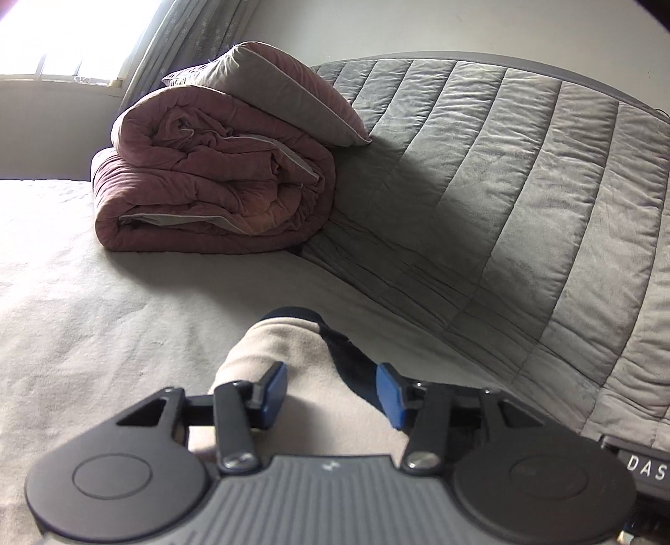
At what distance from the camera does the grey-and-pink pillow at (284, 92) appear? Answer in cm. ~49.7cm
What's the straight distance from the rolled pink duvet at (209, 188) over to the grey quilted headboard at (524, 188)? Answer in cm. ~56.7cm
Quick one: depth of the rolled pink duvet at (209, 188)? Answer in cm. ~51.5cm
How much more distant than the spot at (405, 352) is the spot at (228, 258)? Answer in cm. ~14.3cm
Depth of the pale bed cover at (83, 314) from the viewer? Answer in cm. ~25.8cm
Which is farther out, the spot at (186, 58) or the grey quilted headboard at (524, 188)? the spot at (186, 58)
